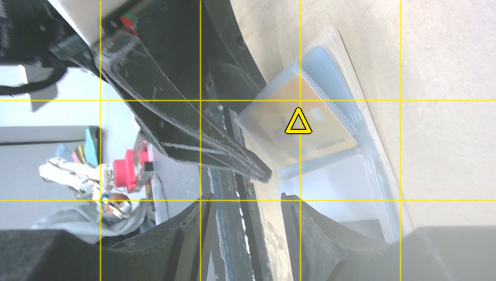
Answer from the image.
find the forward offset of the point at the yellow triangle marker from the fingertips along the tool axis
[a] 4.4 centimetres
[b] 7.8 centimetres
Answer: a
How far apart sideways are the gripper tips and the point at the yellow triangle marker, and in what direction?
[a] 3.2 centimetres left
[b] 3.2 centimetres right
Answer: b
